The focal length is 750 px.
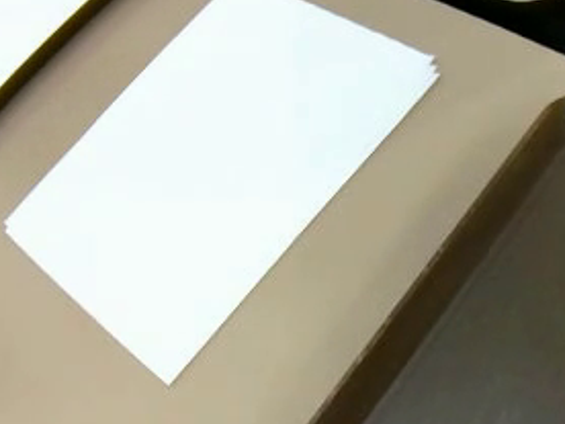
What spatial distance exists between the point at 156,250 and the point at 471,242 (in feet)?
0.78

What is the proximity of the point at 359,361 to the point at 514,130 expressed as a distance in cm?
19.3

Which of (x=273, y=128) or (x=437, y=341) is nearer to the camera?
(x=437, y=341)

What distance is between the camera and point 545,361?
407 mm

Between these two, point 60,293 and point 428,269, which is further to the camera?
point 60,293

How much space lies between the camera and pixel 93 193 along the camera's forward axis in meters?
0.62

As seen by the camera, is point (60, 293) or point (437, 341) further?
point (60, 293)

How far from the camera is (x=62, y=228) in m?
0.61

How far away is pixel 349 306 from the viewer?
474 millimetres

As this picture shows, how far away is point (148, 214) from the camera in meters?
0.58

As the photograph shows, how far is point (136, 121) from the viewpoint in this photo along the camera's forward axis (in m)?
0.64

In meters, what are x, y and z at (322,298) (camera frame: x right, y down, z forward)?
(0.025, 0.056, 0.485)

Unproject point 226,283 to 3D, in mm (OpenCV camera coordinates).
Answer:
(-40, 49, 520)

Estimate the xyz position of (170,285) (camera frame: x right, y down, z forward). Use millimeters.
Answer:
(-82, 52, 539)

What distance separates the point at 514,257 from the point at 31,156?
1.477ft

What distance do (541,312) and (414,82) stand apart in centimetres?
20.5

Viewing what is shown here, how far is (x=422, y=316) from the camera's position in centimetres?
44.5

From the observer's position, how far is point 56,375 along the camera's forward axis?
54.4cm

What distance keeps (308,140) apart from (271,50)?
107 mm

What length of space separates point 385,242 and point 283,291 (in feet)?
0.25

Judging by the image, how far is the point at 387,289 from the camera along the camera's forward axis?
469 millimetres
